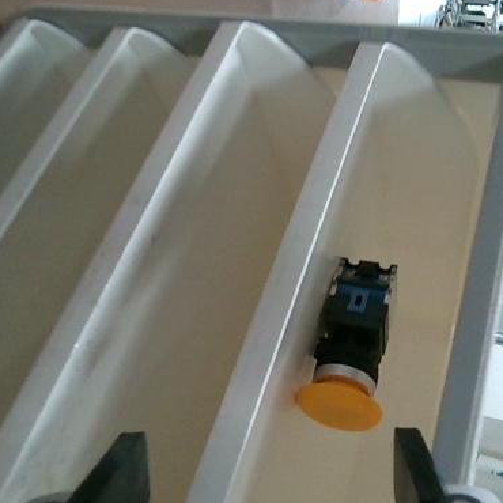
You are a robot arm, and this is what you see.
You're trying to reach the yellow-capped button. Move left or right?
=> Right.
How far must I push the gripper forward so the fingertips line up with the yellow-capped button in millimetres?
=> Around 61 millimetres.
